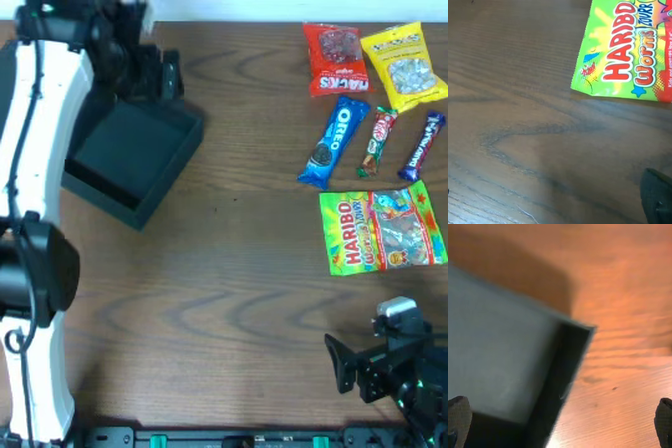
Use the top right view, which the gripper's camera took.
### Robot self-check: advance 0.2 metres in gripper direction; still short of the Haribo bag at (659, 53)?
no

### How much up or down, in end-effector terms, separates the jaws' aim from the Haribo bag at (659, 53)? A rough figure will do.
up 0.04 metres

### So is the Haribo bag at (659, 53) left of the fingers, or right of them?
right

